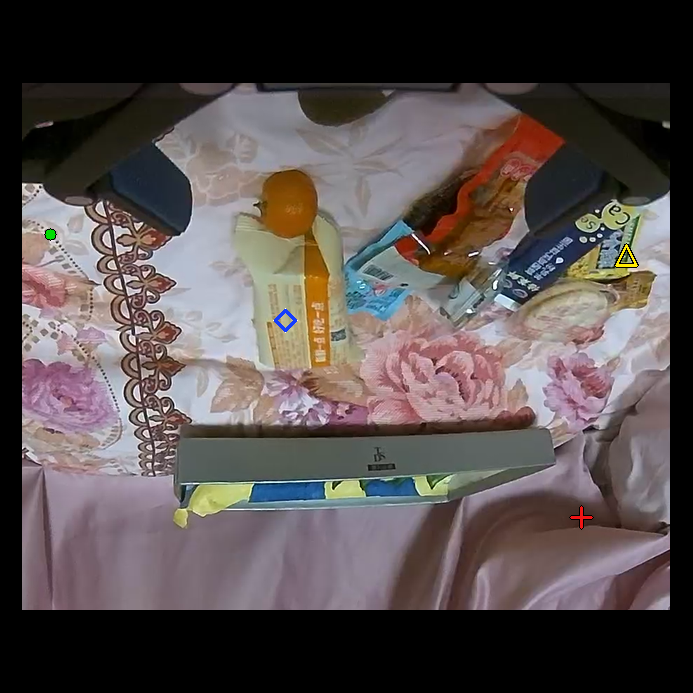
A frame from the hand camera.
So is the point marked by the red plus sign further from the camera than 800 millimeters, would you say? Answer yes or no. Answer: no
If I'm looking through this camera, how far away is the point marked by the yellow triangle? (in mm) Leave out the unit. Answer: 337
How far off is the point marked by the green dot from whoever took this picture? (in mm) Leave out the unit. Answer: 279
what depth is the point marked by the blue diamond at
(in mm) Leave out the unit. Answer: 317
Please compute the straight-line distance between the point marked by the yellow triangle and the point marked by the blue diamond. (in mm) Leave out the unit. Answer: 248
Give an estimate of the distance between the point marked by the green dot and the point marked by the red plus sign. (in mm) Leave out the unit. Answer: 637
